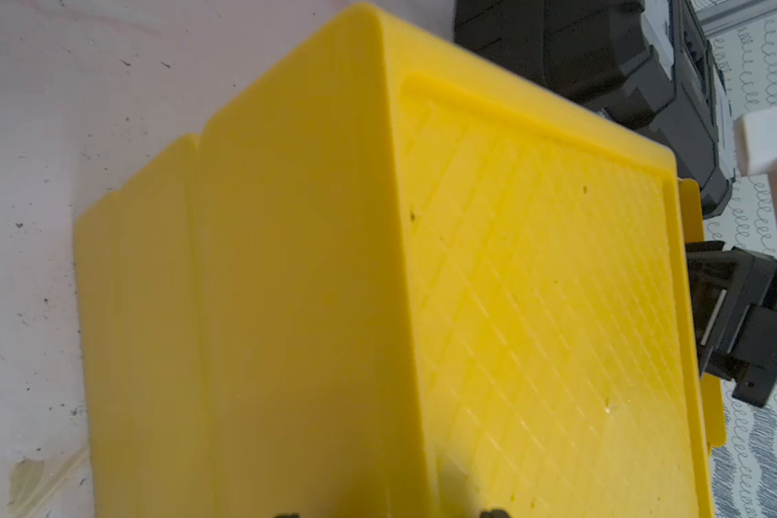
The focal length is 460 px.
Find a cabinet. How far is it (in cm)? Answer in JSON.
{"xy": [542, 320], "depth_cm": 12.2}
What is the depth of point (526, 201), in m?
0.119
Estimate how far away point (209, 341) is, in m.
0.128
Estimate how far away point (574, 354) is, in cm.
13.3
